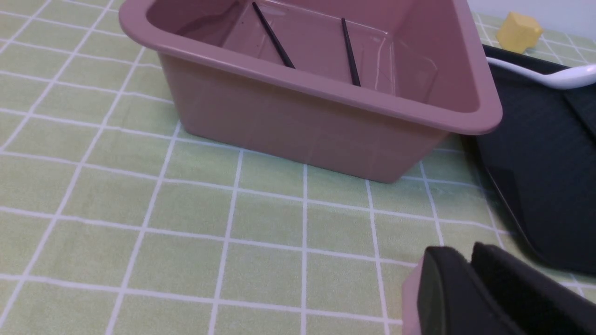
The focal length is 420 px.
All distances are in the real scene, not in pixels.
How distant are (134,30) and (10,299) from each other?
14.6 cm

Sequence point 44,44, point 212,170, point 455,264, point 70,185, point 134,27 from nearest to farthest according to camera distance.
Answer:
point 455,264
point 134,27
point 70,185
point 212,170
point 44,44

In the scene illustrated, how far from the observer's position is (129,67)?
342mm

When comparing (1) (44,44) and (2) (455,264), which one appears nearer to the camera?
(2) (455,264)

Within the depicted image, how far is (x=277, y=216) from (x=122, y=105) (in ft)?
0.473

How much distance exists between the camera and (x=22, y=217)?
232mm

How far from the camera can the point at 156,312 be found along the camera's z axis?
0.213 m

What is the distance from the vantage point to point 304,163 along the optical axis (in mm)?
306

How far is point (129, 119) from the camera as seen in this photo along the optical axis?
301 millimetres

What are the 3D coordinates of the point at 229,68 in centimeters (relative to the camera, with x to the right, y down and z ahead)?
(-3.7, -5.5, 22.1)

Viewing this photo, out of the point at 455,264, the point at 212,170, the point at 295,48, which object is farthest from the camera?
the point at 295,48

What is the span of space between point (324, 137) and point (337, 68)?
160 mm

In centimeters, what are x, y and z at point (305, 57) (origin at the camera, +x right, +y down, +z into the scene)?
(0.5, -11.3, 41.1)

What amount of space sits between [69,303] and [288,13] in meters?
0.364

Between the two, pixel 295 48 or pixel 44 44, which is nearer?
pixel 44 44

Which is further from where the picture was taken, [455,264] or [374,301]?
[374,301]

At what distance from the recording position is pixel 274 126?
0.895 ft

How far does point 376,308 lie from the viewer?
241mm

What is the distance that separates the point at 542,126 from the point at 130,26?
1.237ft

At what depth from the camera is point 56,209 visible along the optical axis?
0.240m

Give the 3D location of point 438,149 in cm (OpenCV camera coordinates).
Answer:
(11.7, -2.0, 35.7)

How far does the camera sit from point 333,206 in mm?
287

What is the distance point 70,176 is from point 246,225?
0.363 ft
